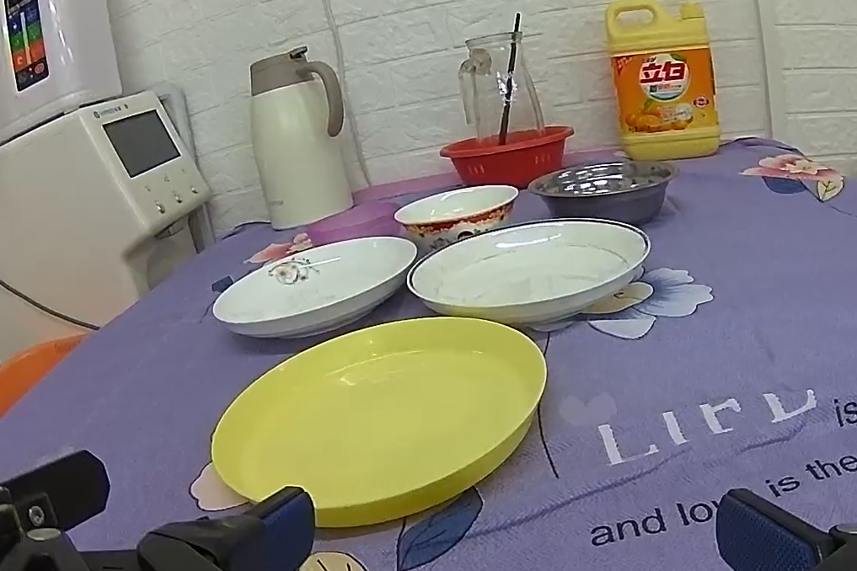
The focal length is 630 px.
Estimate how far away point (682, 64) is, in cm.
78.5
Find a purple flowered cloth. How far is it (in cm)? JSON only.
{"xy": [844, 355], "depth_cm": 30.1}
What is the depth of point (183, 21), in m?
0.85
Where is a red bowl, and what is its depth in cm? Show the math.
Pixel: (530, 154)
Opposite edges: (455, 169), (563, 153)
Apparent size = √((563 − 455)² + (169 − 153)²) = 109 px
Physical size ≈ 14.5 cm
Depth = focal length × physical size ÷ apparent size = 630 × 14.5 ÷ 109 = 83.8 cm
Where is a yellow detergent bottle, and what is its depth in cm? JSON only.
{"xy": [661, 59], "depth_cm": 78.6}
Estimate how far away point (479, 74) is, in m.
0.76
